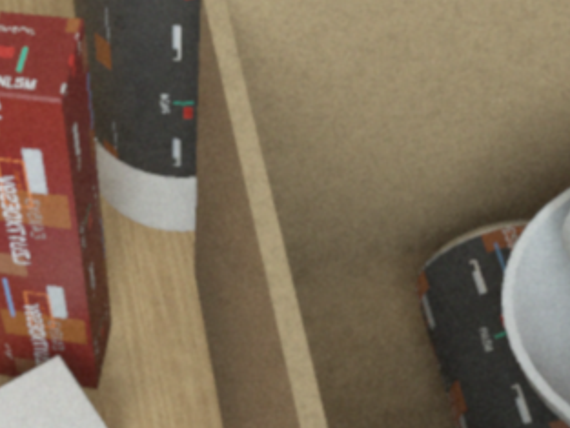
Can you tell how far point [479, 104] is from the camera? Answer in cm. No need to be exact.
44
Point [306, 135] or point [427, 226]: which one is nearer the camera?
point [306, 135]
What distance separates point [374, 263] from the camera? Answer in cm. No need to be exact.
51
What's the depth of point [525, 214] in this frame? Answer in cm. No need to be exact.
51
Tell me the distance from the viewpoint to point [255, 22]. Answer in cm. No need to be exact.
38
